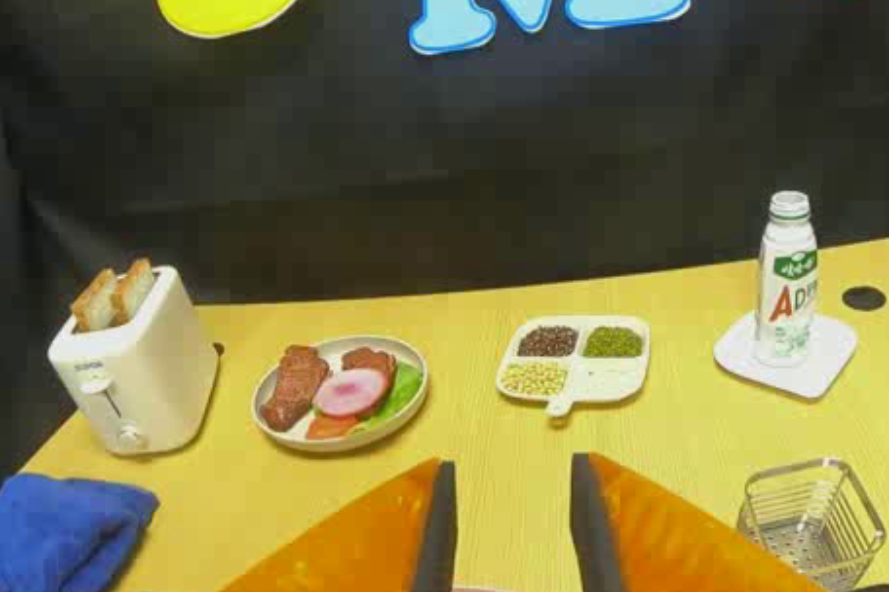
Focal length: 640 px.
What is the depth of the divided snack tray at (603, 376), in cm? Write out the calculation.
Physical size ≈ 16.2 cm
Edges: (498, 366), (648, 366)
Apparent size = 648 - 498 = 150 px
Distance from the camera = focal length * physical size / apparent size = 640 * 16.2 / 150 = 69.1 cm
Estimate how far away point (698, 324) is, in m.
0.713
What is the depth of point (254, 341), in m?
0.818
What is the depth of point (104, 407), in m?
0.544
